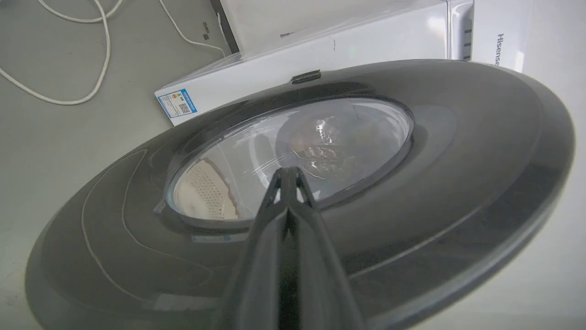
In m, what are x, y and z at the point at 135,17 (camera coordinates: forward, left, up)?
(0.610, 0.448, 0.407)

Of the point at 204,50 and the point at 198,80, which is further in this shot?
the point at 204,50

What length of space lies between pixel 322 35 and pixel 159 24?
1.832 ft

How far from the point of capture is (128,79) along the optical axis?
583 mm

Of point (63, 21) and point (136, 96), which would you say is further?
point (136, 96)

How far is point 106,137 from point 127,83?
6.33 inches

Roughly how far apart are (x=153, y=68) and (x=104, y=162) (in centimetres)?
31.0

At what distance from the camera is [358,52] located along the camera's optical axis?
0.439 m

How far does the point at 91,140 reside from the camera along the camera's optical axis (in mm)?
497

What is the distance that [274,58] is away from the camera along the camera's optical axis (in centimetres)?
49.3

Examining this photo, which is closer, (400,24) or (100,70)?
(400,24)

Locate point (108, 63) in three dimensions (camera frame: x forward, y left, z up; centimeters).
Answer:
(54.0, 46.4, 24.4)

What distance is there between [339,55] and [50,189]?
2.116 ft

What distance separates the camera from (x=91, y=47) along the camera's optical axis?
506 millimetres

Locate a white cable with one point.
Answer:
[68, 103]

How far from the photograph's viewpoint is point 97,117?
51.2cm

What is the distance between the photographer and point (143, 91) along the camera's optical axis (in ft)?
2.037

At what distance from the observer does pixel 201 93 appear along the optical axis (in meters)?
0.601
